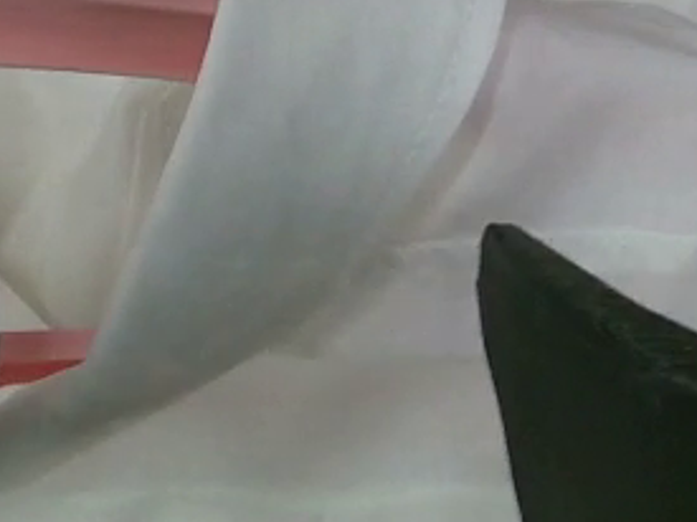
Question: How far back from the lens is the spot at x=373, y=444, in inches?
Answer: about 10.0 in

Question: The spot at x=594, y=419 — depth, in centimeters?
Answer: about 10.6 cm

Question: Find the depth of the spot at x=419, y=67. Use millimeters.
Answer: about 140 mm

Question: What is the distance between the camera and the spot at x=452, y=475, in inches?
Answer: about 10.1 in

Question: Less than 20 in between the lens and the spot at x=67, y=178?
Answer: yes

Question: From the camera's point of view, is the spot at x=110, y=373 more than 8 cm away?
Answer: yes

